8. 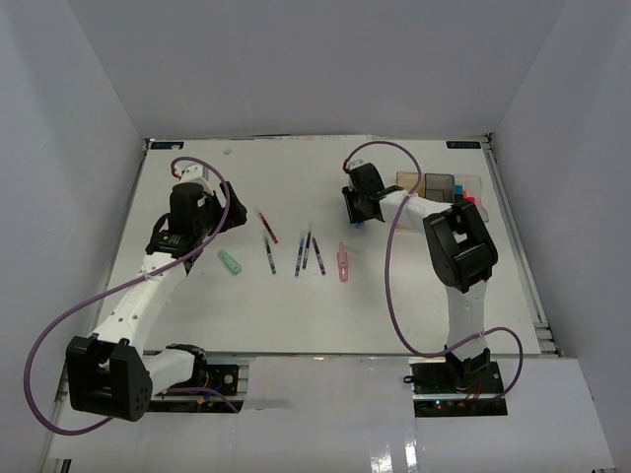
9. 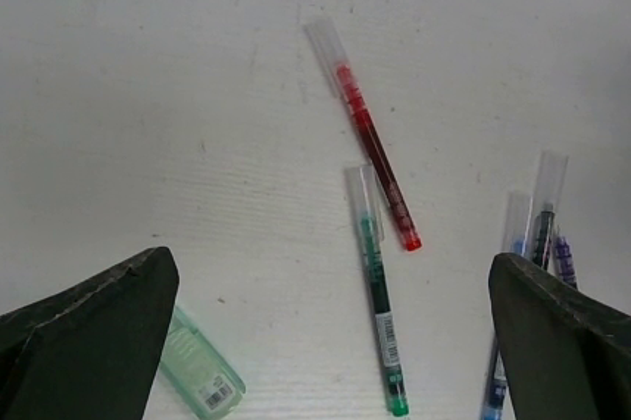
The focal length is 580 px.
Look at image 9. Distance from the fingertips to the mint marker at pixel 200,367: 16 cm.
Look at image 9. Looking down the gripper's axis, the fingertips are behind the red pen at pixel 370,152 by 15 cm.
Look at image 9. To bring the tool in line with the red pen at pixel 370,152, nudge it right.
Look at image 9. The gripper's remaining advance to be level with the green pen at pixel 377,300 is 8 cm.
